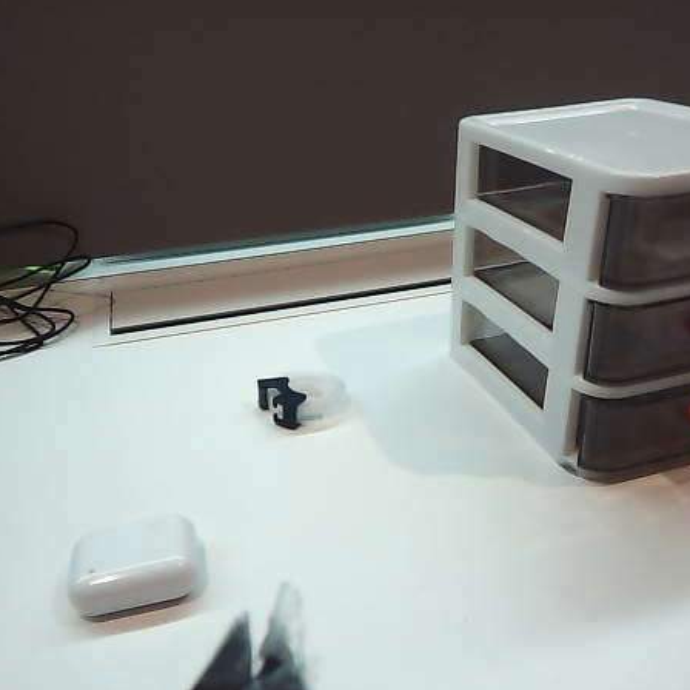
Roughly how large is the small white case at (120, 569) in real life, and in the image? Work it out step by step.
True size ≈ 5.9 cm
Endpoints: (66, 582), (204, 551)
Size in the image = √((204 - 66)² + (582 - 551)²) = 141 px
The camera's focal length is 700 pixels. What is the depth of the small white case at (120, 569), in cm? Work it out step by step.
Distance from the camera = focal length × true size / size in the image = 700 × 5.9 / 141 = 29.3 cm
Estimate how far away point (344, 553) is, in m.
0.33
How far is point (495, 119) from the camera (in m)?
0.42
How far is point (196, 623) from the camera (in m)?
0.29
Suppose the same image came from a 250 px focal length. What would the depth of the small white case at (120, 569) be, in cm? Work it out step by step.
Distance from the camera = focal length × true size / size in the image = 250 × 5.9 / 141 = 10.5 cm
